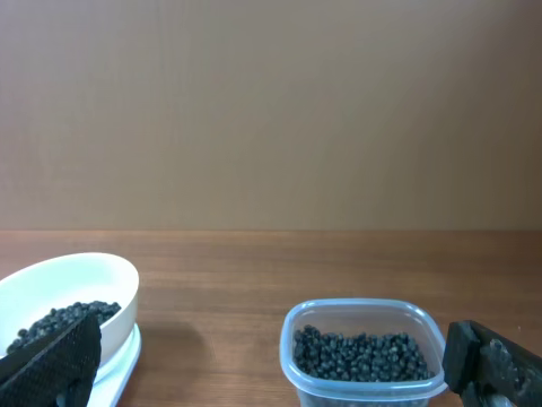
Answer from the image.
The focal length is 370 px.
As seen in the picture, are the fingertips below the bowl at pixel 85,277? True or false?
true

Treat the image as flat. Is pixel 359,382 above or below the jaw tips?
below

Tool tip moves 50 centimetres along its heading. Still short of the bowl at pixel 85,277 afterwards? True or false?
false

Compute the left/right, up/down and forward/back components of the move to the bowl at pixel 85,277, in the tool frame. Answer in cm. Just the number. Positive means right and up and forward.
-24.7, -20.6, 30.7

